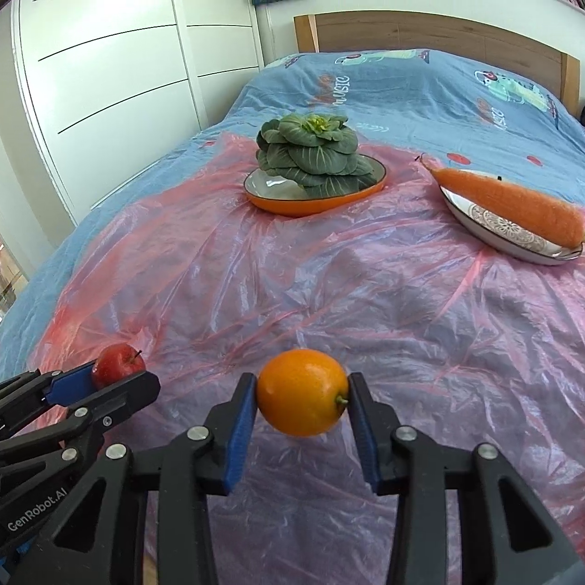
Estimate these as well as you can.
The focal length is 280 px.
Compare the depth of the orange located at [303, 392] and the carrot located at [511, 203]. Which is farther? I'd go with the carrot.
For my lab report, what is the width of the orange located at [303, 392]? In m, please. Looks like 0.037 m.
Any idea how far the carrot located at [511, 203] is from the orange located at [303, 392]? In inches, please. Straight line: 10.8 in.
